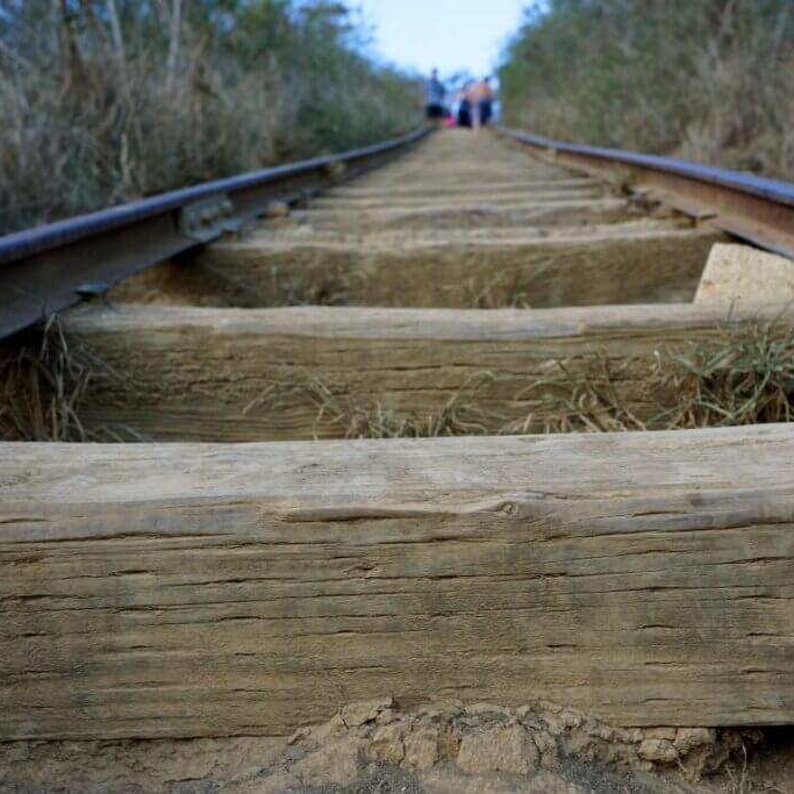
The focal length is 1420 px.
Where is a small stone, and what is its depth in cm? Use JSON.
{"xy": [499, 751], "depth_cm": 100.6}
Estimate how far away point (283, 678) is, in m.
1.041
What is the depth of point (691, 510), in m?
1.026
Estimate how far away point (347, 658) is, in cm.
103.9
